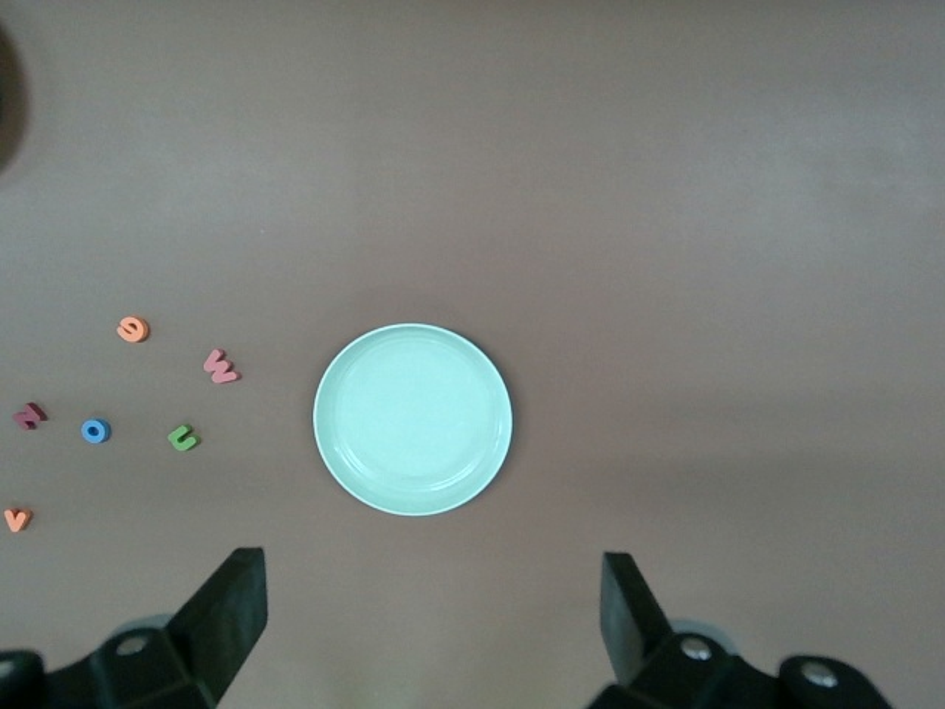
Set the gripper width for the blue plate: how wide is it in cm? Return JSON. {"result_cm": 19.8}
